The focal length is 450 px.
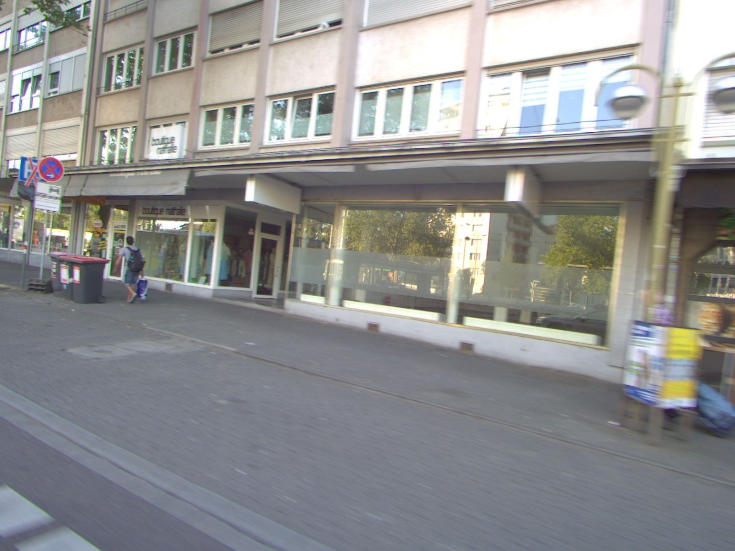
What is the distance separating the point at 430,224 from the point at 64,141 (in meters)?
16.2

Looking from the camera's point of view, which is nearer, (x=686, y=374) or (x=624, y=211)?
(x=686, y=374)

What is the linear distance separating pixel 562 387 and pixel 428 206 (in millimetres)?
4907

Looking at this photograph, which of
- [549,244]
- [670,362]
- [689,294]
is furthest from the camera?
[549,244]

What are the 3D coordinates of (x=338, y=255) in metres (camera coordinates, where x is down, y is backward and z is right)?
(-0.48, -11.74, -0.75)

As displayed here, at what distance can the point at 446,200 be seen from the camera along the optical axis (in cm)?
1009

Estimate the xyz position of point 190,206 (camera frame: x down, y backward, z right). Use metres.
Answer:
(-2.13, -14.70, -5.72)

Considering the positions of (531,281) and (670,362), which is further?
(531,281)

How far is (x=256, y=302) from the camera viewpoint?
13.6 metres

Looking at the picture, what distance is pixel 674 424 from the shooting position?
5.62 m

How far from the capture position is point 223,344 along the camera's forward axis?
25.3 ft

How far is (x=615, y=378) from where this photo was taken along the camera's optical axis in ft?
27.0

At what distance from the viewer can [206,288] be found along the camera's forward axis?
14.1 metres

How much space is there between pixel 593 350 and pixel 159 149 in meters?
11.8

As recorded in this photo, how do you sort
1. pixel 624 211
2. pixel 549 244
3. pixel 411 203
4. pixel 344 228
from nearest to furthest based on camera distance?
pixel 624 211 < pixel 411 203 < pixel 344 228 < pixel 549 244

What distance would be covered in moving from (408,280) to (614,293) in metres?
4.24

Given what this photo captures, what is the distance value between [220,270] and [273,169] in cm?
554

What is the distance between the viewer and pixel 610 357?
828cm

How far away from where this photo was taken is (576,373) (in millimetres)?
8544

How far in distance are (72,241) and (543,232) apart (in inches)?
696

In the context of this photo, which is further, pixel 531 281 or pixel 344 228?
pixel 344 228

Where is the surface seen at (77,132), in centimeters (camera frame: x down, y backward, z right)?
(-567, -1880, -1191)

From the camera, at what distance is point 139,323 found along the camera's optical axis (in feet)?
29.7
